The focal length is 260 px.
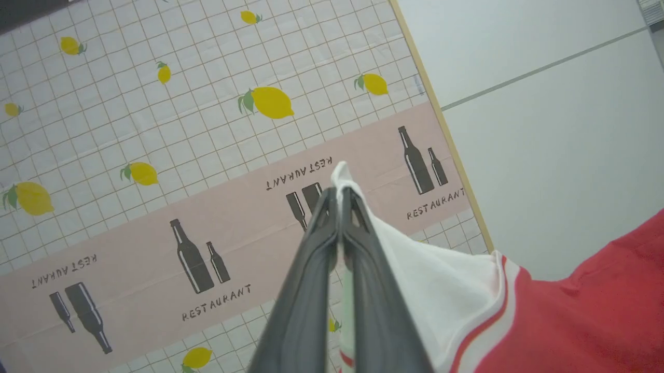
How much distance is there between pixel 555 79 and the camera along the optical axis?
799 millimetres

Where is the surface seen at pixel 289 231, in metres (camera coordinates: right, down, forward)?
(-0.104, 0.133, 0.621)

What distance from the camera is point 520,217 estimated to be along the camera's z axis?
735mm

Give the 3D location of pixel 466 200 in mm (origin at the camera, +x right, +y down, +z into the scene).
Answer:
(345, 57, 642)

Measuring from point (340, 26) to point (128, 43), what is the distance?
1.677 ft

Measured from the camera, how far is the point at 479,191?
2.365ft

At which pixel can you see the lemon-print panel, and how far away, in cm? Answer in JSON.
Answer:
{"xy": [207, 103], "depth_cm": 59.9}

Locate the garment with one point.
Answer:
(570, 310)

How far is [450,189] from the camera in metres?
0.64

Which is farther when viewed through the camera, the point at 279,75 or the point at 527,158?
the point at 527,158

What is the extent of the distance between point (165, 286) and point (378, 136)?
63.5cm

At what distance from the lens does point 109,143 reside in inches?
22.73

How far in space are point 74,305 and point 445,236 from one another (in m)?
0.92

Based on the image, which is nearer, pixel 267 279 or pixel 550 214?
pixel 267 279

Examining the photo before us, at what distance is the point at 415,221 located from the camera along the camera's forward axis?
634mm

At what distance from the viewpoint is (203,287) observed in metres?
0.59

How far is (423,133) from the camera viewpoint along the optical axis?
0.64 meters

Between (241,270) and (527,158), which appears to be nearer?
(241,270)

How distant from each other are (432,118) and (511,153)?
314 millimetres
